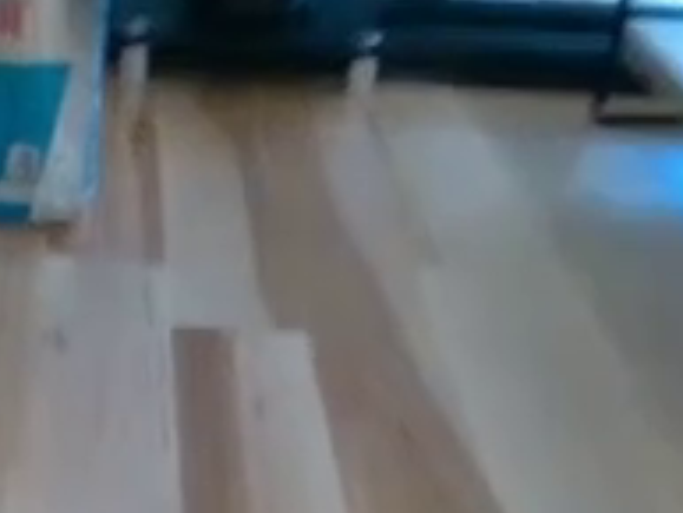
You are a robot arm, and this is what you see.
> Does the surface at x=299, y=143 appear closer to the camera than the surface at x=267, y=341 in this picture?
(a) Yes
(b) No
(b) No
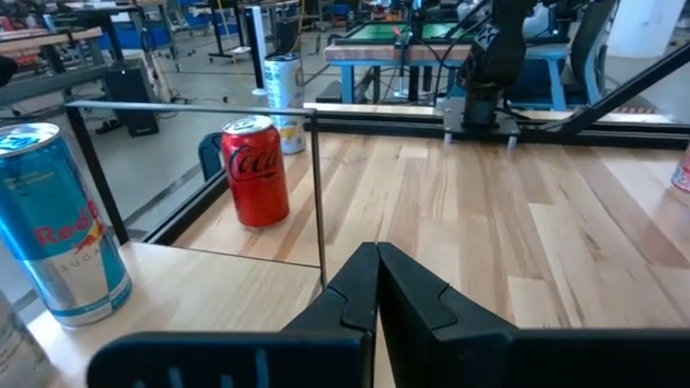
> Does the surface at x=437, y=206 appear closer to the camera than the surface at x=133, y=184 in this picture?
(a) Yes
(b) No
(a) Yes
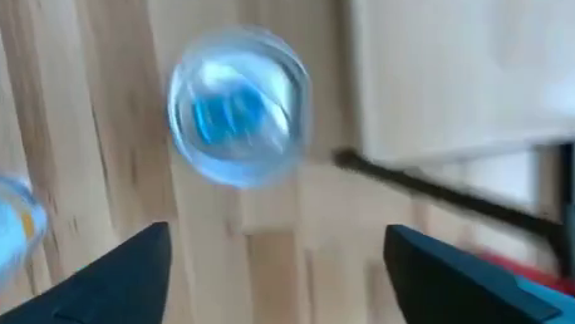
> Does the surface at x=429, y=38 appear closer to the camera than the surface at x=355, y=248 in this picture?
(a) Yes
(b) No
(a) Yes
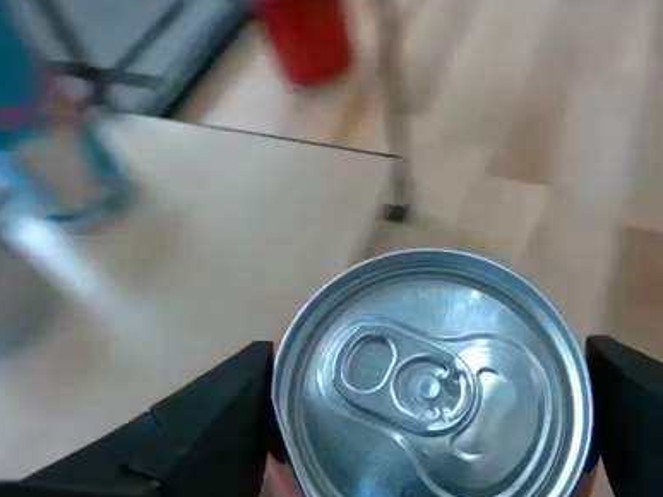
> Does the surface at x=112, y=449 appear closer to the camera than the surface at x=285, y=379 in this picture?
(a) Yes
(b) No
(a) Yes
